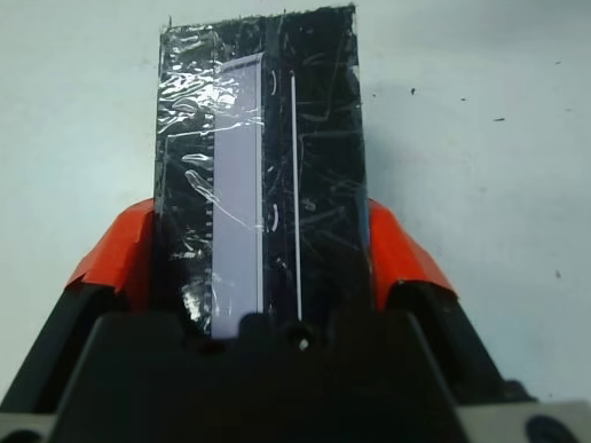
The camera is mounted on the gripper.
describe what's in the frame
A gripper with red-orange fingertips holds a dark rectangular object with a shiny, wrinkled clear covering and pale stripes, above a pale surface with a few dark specks.
How far is the spot at pixel (x=326, y=99) from where the picture was taken, in centimeters? Digits only.
10.5
the depth at the spot at pixel (x=432, y=166), in centimeters? Digits only.
16.0
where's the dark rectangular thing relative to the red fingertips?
Between them.
Between the spot at pixel (x=190, y=89) and the point at pixel (x=552, y=441), which is at greater depth?
spot at pixel (x=190, y=89)
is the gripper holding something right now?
Yes, it is.
Out of the spot at pixel (x=467, y=382) and the spot at pixel (x=91, y=105), which one is the farther away?
spot at pixel (x=91, y=105)
